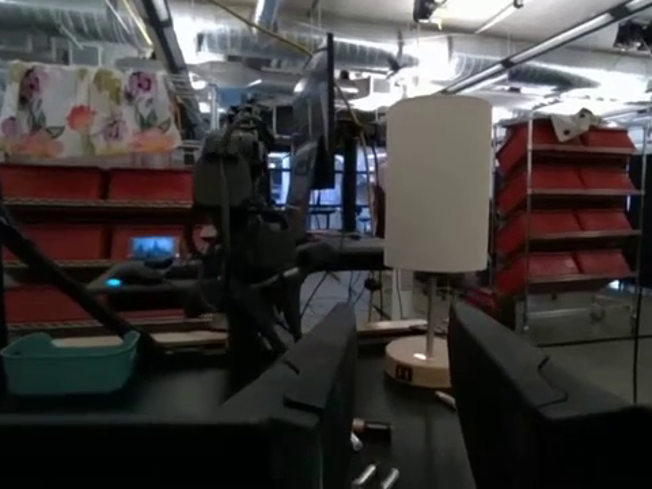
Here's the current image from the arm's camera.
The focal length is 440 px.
> Pixel (621, 166) is less than 2 metres from camera, true? (Y/N)
N
> Is pixel (476, 204) nearer to the camera than pixel (29, 177), or the other way round?
pixel (476, 204)
> how far away is pixel (84, 220) from the camera in this shot
(in m)
2.50 metres
> Looking at this photo, what's the depth of pixel (311, 94)? (in m)
1.23 metres
> Say how far pixel (112, 212) is from pixel (84, 220). (in m)
0.15 metres
> Tell me how far into the scene pixel (499, 258) sits, measured from the camera. (in m)
3.43 metres
